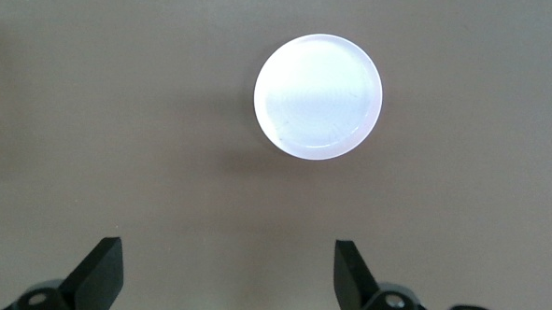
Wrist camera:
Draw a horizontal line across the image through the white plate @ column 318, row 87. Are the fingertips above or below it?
below

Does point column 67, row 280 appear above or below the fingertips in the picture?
below

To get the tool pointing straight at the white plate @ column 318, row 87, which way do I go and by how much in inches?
right 4.2 in and up 2.4 in

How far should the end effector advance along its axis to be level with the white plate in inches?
about 14.6 in

